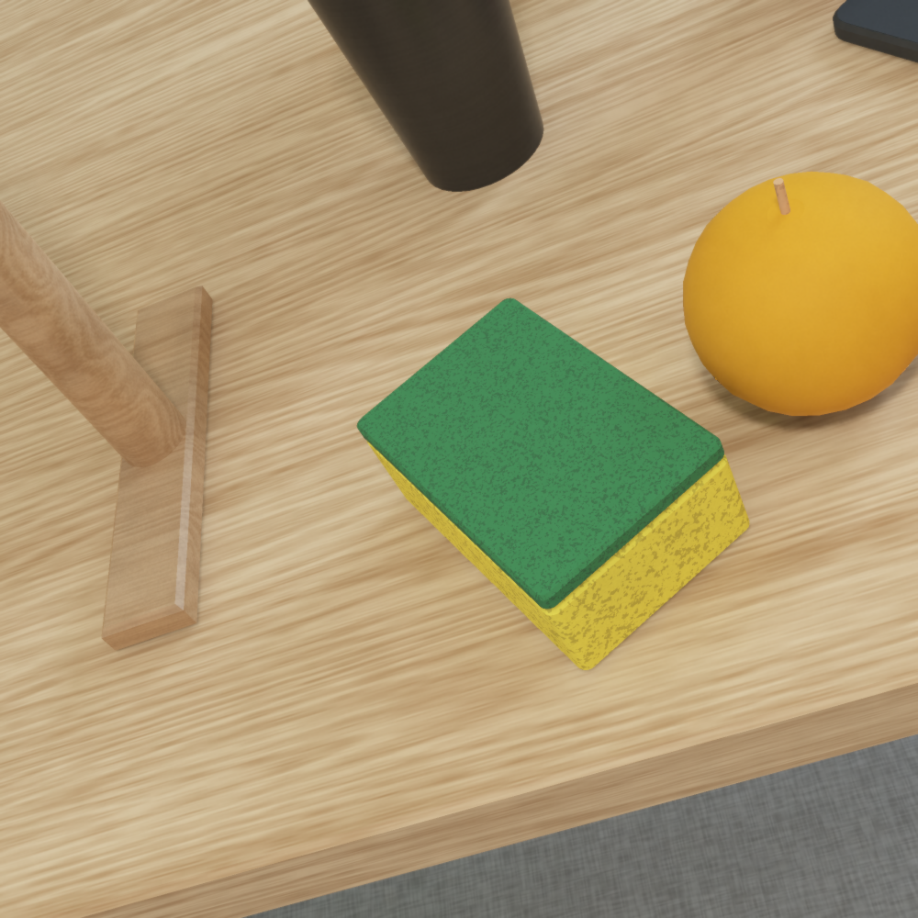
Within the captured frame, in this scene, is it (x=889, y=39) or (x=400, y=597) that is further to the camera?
(x=889, y=39)

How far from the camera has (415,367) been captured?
0.432 meters

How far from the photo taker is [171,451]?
1.426 ft

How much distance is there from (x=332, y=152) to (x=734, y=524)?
287 mm

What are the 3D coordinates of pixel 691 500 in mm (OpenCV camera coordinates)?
(60, 11, 316)

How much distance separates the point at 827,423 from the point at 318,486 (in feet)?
0.544

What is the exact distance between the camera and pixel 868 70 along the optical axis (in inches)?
17.23

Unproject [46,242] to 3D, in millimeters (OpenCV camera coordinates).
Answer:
(-196, -103, 586)

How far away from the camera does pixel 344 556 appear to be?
1.279 ft

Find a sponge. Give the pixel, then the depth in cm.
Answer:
[558,477], 32.5 cm

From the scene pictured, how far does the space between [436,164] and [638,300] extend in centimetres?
11.3

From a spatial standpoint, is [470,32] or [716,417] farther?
[470,32]

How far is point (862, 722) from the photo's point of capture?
1.012 ft

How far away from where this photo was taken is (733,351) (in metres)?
0.325

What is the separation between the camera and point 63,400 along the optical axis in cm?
50.1

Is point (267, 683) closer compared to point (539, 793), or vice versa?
point (539, 793)

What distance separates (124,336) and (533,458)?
24.6 centimetres

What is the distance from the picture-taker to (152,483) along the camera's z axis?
16.87 inches
